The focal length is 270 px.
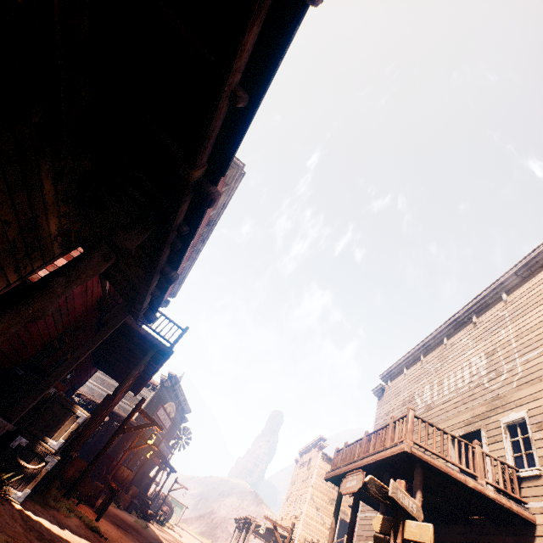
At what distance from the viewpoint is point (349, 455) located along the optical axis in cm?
1045

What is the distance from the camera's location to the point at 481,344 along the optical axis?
11.2 m

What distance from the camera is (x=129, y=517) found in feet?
47.4

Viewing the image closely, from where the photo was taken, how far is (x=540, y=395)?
307 inches

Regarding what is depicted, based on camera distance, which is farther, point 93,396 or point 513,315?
point 93,396

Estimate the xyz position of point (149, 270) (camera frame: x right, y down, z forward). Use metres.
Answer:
(-1.96, -0.02, 4.38)

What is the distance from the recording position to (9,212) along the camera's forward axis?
3930mm

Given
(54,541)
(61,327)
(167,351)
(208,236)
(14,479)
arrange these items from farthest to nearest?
(208,236), (167,351), (61,327), (14,479), (54,541)

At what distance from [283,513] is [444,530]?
28.5m

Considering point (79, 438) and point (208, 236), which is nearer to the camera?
point (79, 438)

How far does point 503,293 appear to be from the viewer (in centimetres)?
1118

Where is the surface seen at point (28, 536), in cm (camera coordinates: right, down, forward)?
(-393, 429, 439)

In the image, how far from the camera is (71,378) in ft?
48.2

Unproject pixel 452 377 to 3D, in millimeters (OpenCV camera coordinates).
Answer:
(7970, 4647, 11945)

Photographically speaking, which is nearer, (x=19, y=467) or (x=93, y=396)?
(x=19, y=467)

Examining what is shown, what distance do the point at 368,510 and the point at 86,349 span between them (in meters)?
15.4

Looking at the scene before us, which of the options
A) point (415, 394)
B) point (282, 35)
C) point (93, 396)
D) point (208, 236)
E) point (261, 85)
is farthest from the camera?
point (93, 396)

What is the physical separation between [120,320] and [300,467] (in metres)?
35.7

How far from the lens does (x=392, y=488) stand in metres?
4.83

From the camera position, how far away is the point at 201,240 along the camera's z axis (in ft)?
57.6

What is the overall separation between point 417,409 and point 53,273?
15.7m

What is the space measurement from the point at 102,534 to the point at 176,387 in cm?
1994

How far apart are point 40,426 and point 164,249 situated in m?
5.71
